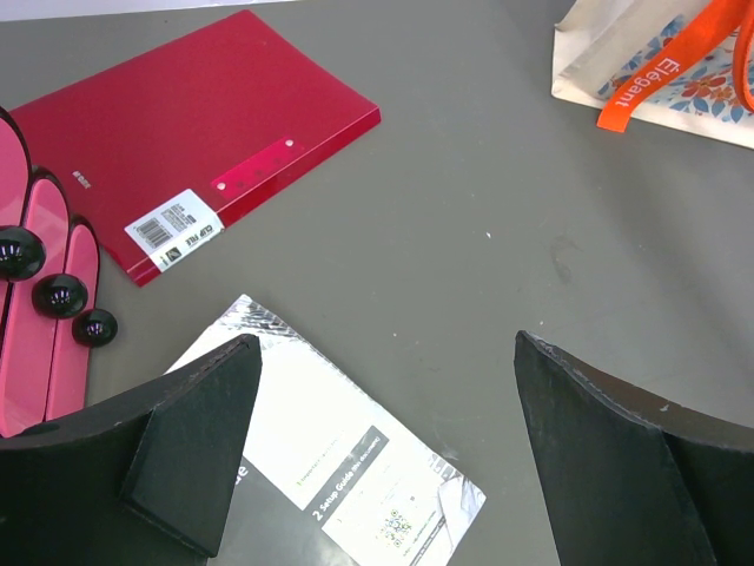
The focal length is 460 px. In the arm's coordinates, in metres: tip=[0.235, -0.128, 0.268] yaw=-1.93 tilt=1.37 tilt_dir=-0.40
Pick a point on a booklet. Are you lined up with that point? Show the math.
Booklet: at (355, 471)
Spot straight below the gripper: (338, 452)
Offset right in the picture ≈ 0.013 m
Offset up in the picture ≈ -0.013 m
Picture right, in the arm's axes = (cos(yaw), sin(yaw)) = (cos(-1.93), sin(-1.93)) = (-0.352, -0.936)
Picture up, in the arm's axes = (-sin(yaw), cos(yaw)) = (0.936, -0.352)
Move = offset right × picture right + offset up × picture up = 0.013 × (-0.352, -0.936) + (-0.013) × (0.936, -0.352) = (-0.017, -0.008) m
Goal = tip + move = (0.235, -0.128) + (-0.017, -0.008) = (0.218, -0.136) m
Distance to move = √((-0.017)² + (-0.008)²) = 0.019 m
Lined up (within 0.02 m)? 0.019 < 0.02, so yes
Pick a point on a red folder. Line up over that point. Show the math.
Red folder: at (169, 144)
Spot straight below the gripper: (338, 452)
Offset right in the picture ≈ -0.188 m
Offset up in the picture ≈ 0.290 m
Picture right, in the arm's axes = (cos(yaw), sin(yaw)) = (cos(-1.93), sin(-1.93)) = (-0.352, -0.936)
Picture up, in the arm's axes = (-sin(yaw), cos(yaw)) = (0.936, -0.352)
Move = offset right × picture right + offset up × picture up = -0.188 × (-0.352, -0.936) + 0.290 × (0.936, -0.352) = (0.338, 0.074) m
Goal = tip + move = (0.235, -0.128) + (0.338, 0.074) = (0.573, -0.054) m
Distance to move = √(0.338² + 0.074²) = 0.346 m
Lined up to begin with (within 0.02 m)? 0.346 ≥ 0.02, so no
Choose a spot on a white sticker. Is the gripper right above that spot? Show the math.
White sticker: at (179, 226)
Spot straight below the gripper: (338, 452)
Offset right in the picture ≈ -0.156 m
Offset up in the picture ≈ 0.190 m
Picture right, in the arm's axes = (cos(yaw), sin(yaw)) = (cos(-1.93), sin(-1.93)) = (-0.352, -0.936)
Picture up, in the arm's axes = (-sin(yaw), cos(yaw)) = (0.936, -0.352)
Move = offset right × picture right + offset up × picture up = -0.156 × (-0.352, -0.936) + 0.190 × (0.936, -0.352) = (0.233, 0.079) m
Goal = tip + move = (0.235, -0.128) + (0.233, 0.079) = (0.468, -0.049) m
Distance to move = √(0.233² + 0.079²) = 0.246 m
Lined up (within 0.02 m)? 0.246 ≥ 0.02, so no
